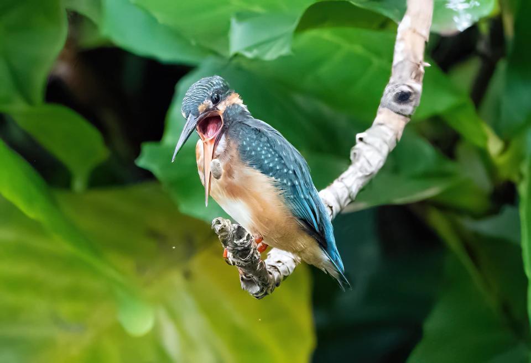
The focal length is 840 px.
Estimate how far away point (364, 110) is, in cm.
62.2
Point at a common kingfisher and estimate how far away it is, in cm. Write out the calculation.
Pixel: (258, 177)
Endpoints: (188, 89), (344, 286)
Size in pixels = √((344 - 188)² + (286 - 89)²) = 251 px
True size ≈ 12.8 cm
Distance from the camera = focal length · true size / size in pixels = 840 · 12.8 / 251 = 42.8 cm
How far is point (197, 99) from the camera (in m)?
0.403
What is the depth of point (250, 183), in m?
0.417
